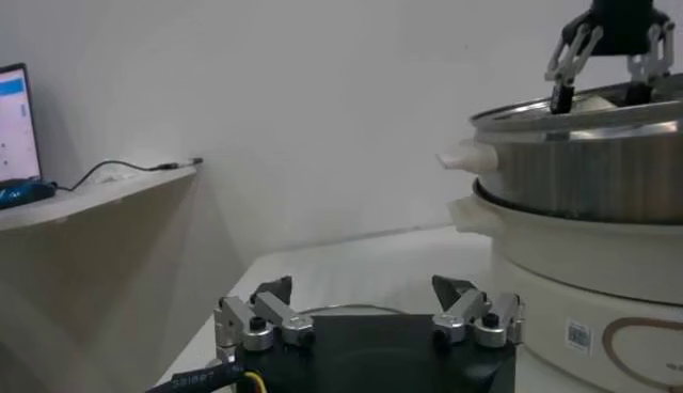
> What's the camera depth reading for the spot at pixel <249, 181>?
Roughly 741 mm
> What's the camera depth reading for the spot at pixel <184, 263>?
Roughly 808 mm
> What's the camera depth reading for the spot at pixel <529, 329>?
Roughly 311 mm
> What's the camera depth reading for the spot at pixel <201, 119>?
Roughly 722 mm
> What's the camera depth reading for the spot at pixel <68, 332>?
Roughly 898 mm
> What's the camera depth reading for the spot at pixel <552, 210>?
Roughly 257 mm
